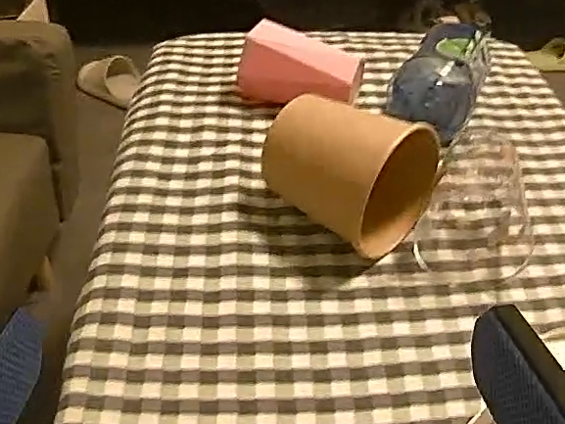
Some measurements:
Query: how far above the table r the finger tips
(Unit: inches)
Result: 7.2 inches
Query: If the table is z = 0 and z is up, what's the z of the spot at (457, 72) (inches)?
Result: 2.3 inches
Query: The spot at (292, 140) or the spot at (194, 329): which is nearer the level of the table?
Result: the spot at (194, 329)
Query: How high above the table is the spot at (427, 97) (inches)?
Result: 1.6 inches
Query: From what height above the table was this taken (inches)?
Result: 11.3 inches
